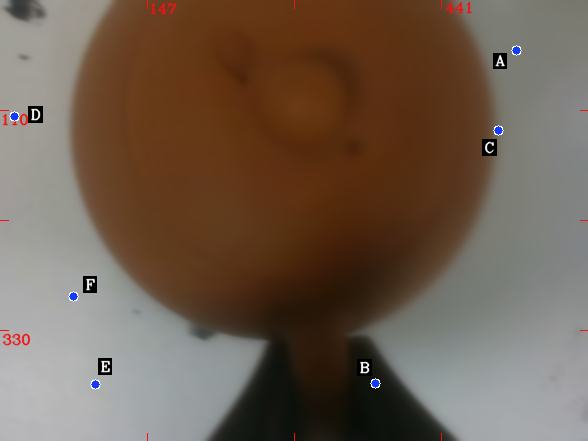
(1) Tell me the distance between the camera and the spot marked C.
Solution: 6.7 inches.
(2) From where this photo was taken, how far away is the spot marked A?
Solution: 6.7 inches.
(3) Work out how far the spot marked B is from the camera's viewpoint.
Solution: 3.7 inches.
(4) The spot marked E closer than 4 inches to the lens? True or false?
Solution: False.
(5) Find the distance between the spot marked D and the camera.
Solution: 6.3 inches.
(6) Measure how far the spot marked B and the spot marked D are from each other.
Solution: 5.1 inches.
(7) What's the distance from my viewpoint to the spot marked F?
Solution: 6.5 inches.
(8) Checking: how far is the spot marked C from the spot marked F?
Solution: 5.3 inches.
